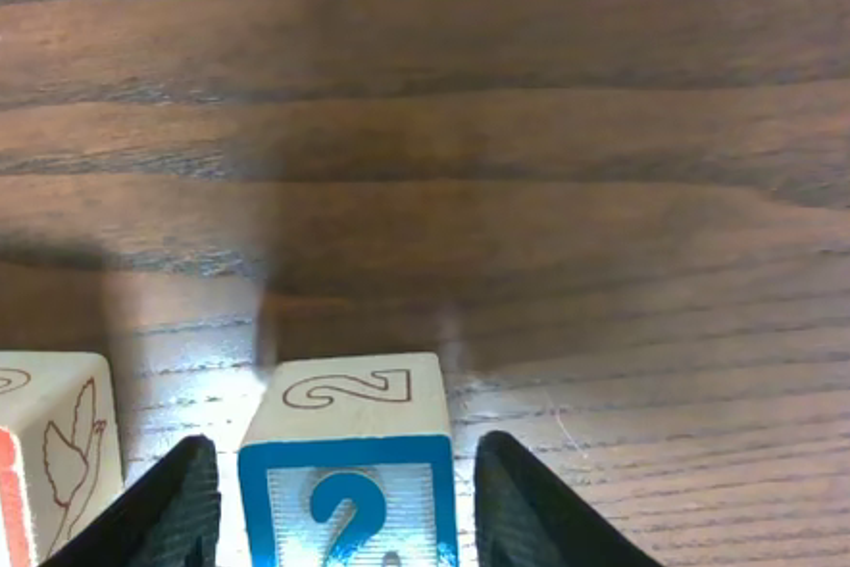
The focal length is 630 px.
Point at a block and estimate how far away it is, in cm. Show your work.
Position in the image: (347, 473)
Edge pixels: (241, 487), (453, 475)
Apparent size = sqrt((453 - 241)^2 + (487 - 475)^2) = 212 px
Physical size ≈ 2.9 cm
Depth = focal length * physical size / apparent size = 630 * 2.9 / 212 = 8.6 cm
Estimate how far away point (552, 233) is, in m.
0.106
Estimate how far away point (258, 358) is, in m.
0.115
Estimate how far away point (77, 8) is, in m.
0.106
